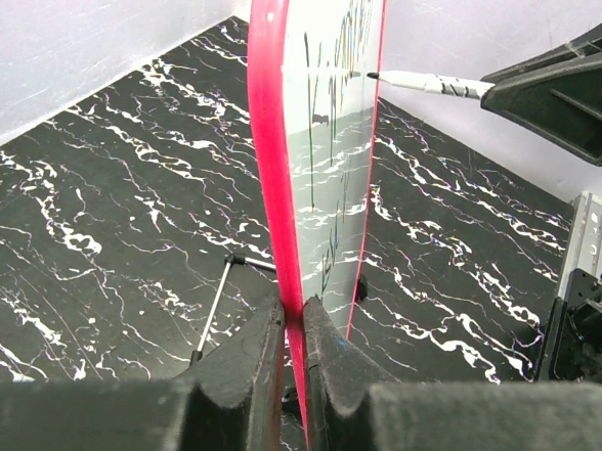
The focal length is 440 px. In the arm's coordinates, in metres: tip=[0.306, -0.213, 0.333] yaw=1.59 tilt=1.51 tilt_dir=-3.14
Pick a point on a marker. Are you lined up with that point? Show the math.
Marker: pixel (449, 86)
Spot straight below the gripper: (292, 302)
Error right in the picture ≈ 0.092 m
Error up in the picture ≈ 0.154 m
Picture right, in the arm's axes = (cos(yaw), sin(yaw)) = (cos(1.59), sin(1.59)) = (-0.019, 1.000)
Picture up, in the arm's axes = (-sin(yaw), cos(yaw)) = (-1.000, -0.019)
Move = error right * picture right + error up * picture up = 0.092 * (-0.019, 1.000) + 0.154 * (-1.000, -0.019) = (-0.156, 0.089) m
New position = tip + move = (0.306, -0.213) + (-0.156, 0.089) = (0.150, -0.124) m
Distance to move = sqrt((-0.156)^2 + 0.089^2) = 0.180 m
Lined up (within 0.02 m)? 0.180 >= 0.02, so no
